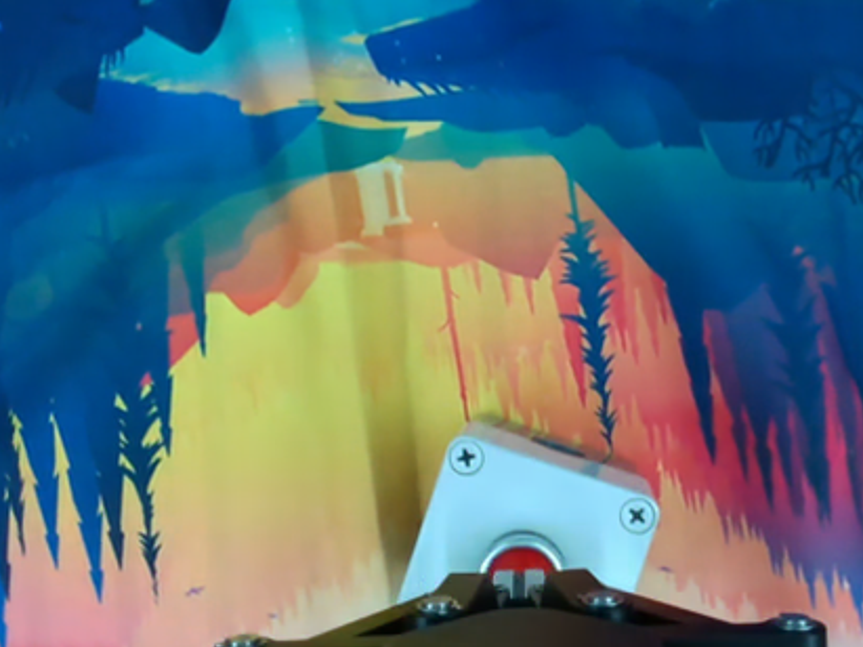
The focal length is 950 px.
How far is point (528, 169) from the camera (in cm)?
39.0
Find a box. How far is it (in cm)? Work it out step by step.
Position in the image: (523, 519)
Opposite edges: (428, 504), (640, 573)
Apparent size = √((640 − 428)² + (573 − 504)²) = 223 px
True size ≈ 7.3 cm
Depth = focal length × true size / apparent size = 950 × 7.3 / 223 = 31.1 cm
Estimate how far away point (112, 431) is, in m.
0.398
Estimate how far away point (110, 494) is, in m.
0.399
